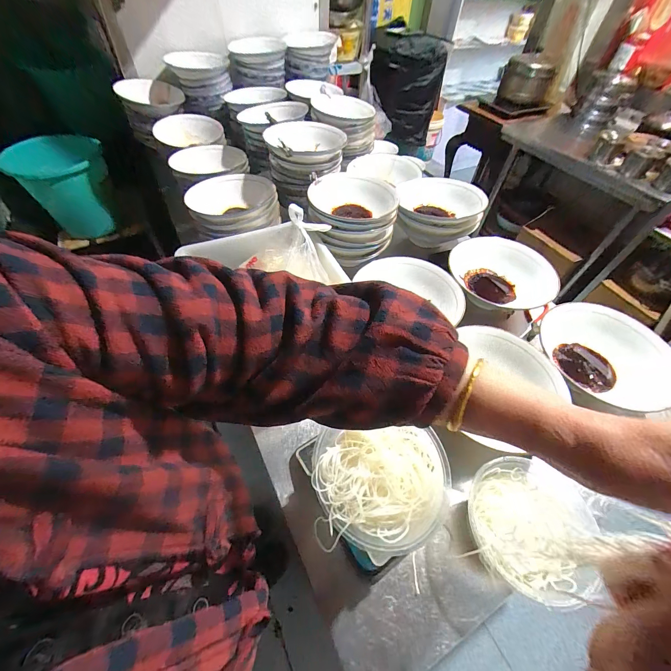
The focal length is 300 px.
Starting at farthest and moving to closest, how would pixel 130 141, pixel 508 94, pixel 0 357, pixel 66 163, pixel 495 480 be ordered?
pixel 508 94, pixel 66 163, pixel 130 141, pixel 495 480, pixel 0 357

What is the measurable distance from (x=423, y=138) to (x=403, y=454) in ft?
8.384

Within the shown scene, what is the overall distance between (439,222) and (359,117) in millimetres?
532

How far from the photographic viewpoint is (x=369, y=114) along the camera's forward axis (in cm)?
99.2

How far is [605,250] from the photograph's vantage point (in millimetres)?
1349

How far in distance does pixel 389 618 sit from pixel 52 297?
53.7 centimetres

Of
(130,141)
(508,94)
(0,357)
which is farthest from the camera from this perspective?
(508,94)

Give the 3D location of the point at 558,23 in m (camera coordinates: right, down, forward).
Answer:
(1.075, -1.505, 1.466)

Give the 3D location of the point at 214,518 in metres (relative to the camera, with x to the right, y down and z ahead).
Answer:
(-0.096, 0.145, 0.240)

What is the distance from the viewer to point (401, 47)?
1667mm

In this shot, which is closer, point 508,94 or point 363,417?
point 363,417

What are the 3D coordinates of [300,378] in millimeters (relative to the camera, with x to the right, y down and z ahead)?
(-27, 32, 227)

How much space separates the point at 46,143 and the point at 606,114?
2453 mm

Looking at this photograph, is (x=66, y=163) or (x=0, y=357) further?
(x=66, y=163)

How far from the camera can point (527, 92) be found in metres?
1.452

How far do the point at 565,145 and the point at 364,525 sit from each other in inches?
77.75

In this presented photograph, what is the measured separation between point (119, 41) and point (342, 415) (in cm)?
162.1

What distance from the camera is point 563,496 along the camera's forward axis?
1.542ft

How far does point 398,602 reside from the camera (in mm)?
431

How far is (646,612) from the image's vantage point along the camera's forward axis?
17.8 centimetres

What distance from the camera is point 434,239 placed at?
856 millimetres

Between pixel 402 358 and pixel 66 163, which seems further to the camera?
pixel 66 163

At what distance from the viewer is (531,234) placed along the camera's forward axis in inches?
63.28
